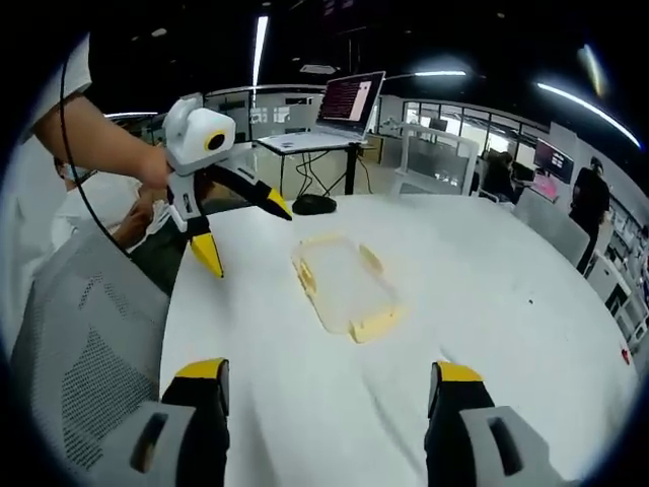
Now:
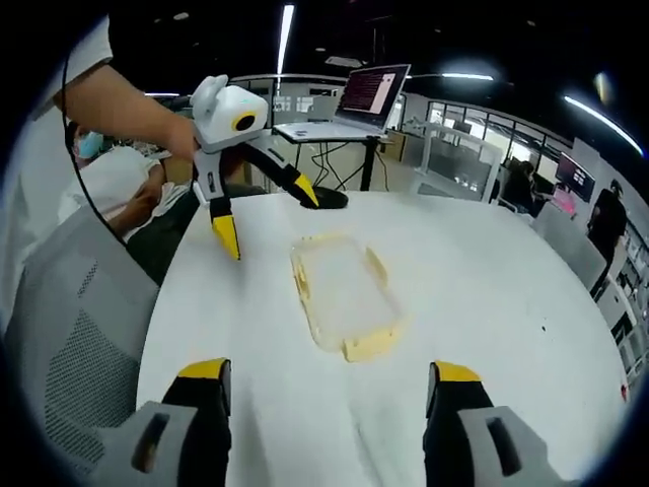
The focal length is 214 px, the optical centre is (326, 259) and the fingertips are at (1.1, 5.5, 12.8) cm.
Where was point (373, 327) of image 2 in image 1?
[374, 311]
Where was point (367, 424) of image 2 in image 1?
[382, 396]
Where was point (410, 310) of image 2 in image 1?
[406, 295]
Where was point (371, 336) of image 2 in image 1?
[375, 318]
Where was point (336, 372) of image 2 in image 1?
[346, 352]
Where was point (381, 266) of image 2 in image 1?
[376, 260]
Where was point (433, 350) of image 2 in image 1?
[431, 328]
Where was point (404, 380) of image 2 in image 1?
[409, 355]
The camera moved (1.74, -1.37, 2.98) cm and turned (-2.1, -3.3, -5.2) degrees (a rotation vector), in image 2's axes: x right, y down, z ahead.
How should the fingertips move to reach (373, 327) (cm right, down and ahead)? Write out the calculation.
Match in image 1: (374, 311)
Lens distortion: small
With the camera's turn undone = (374, 311) rotated by (2.1, 3.3, 5.2) degrees = (382, 308)
Shift in y = 308 - 327 = -19 px
Pixels from centre = 308 - 259 = 49 px
Depth = (focal length × move down - pixels from centre × move ahead) / shift = (214 × (-1.37) - 49 × 2.98) / (-19) = (-293.18 - 146.02) / (-19) = -439.2 / (-19) = 23.1 cm
Right of the camera ≈ 5.4 cm
Down from the camera ≈ 7.8 cm
From the fingertips = (right, down, depth) - fingertips = (5.4, 7.8, 23.1) - (1.1, 5.5, 12.8) = (4.3, 2.3, 10.3) cm
Between the fingers? no
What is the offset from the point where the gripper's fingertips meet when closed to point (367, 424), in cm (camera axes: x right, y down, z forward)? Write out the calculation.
Match in image 1: (382, 396)
Lens distortion: too large to triangulate
Estimated depth ≈ 14.5 cm
Right of the camera ≈ 3.7 cm
Down from the camera ≈ 14.7 cm
From the fingertips = (right, down, depth) - fingertips = (3.7, 14.7, 14.5) - (1.1, 5.5, 12.8) = (2.6, 9.2, 1.7) cm
Between the fingers? no
